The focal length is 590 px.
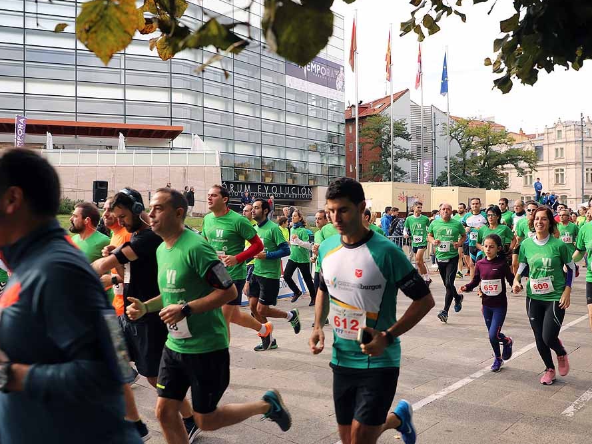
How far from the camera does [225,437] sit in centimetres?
481

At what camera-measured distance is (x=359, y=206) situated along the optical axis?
3.65 m

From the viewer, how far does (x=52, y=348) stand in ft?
5.85

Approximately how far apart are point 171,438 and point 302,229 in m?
8.01

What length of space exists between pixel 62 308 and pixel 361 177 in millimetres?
68844

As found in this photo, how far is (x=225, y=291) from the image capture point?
12.5 feet

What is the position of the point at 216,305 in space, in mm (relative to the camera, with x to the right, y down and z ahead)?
(-507, 530, 3767)

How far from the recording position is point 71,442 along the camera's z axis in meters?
1.79

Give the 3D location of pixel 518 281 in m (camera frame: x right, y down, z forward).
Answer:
(2.64, 0.70, 6.91)

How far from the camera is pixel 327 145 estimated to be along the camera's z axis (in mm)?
60123

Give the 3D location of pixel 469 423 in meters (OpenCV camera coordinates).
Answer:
(1.51, 1.76, 5.10)

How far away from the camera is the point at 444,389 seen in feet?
20.2

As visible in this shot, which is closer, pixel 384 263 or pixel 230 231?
pixel 384 263

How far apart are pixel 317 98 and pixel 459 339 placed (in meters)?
52.1

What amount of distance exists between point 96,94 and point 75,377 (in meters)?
47.8

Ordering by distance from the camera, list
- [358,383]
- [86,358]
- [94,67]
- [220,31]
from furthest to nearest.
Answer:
[94,67] → [358,383] → [86,358] → [220,31]

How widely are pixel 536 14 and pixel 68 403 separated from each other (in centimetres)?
304

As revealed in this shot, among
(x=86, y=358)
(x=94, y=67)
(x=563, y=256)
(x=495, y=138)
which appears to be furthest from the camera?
(x=495, y=138)

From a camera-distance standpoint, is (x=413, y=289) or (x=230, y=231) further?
(x=230, y=231)

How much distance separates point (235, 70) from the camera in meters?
49.7

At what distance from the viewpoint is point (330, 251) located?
3.77m

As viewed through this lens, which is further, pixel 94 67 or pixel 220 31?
pixel 94 67

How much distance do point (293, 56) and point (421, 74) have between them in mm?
52917
